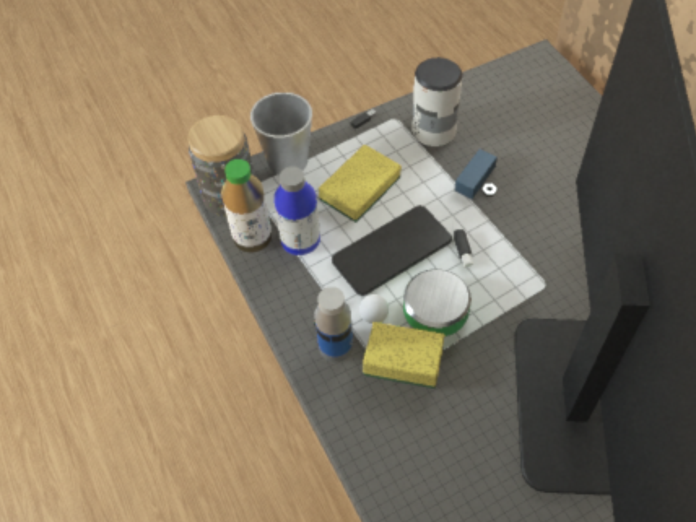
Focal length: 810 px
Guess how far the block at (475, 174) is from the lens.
approximately 1130 mm
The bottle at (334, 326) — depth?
approximately 935 mm
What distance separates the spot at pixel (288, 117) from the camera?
approximately 1159 mm
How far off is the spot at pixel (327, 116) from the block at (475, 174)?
approximately 1123 mm
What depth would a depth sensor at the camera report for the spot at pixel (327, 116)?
approximately 2194 mm
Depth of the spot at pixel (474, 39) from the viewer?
approximately 2344 mm
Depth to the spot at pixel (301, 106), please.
approximately 1131 mm
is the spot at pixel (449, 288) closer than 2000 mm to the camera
yes
